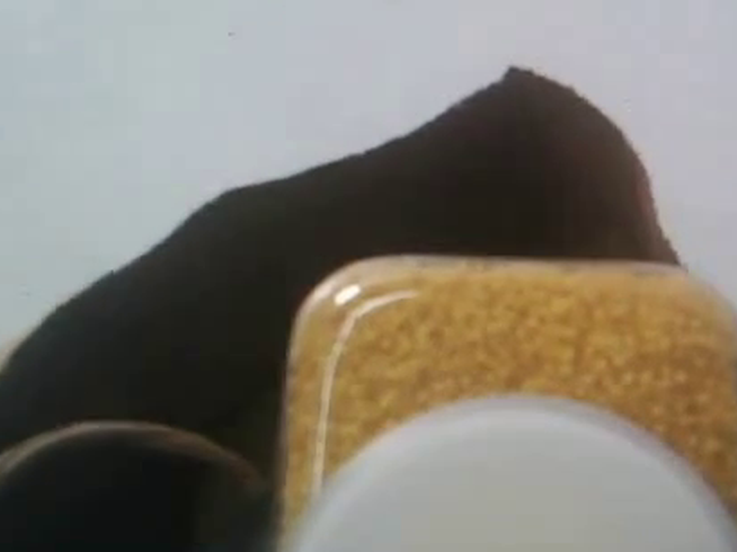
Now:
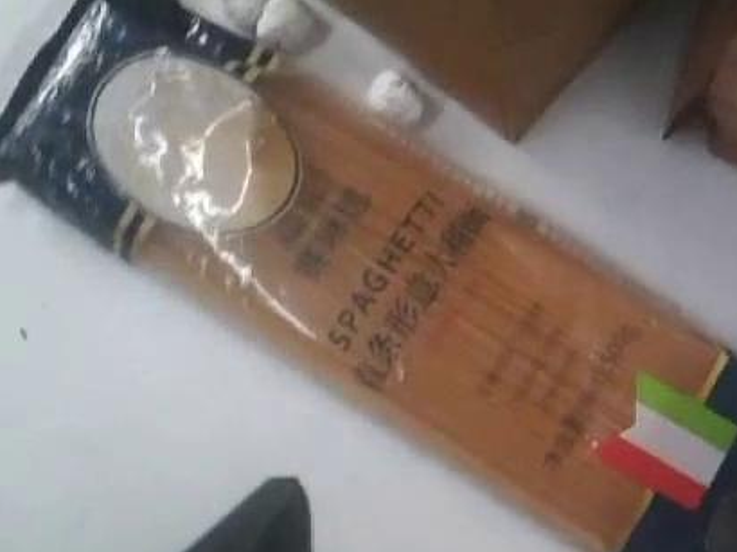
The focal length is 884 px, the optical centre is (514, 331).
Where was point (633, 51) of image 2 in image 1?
out of view
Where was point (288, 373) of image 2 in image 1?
out of view
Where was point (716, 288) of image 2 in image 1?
out of view
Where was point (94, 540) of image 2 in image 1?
out of view
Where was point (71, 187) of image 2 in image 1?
out of view
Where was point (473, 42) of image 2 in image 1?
out of view
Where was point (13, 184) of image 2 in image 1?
out of view
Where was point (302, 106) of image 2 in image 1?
out of view
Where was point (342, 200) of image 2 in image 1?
out of view
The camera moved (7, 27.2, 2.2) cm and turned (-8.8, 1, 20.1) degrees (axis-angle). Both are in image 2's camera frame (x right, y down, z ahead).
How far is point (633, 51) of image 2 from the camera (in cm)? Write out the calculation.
In image 1: out of view, so can't triangulate
Depth by eye: about 33.1 cm
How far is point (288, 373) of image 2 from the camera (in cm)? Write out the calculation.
In image 1: out of view, so can't triangulate
Depth by eye: about 31.1 cm
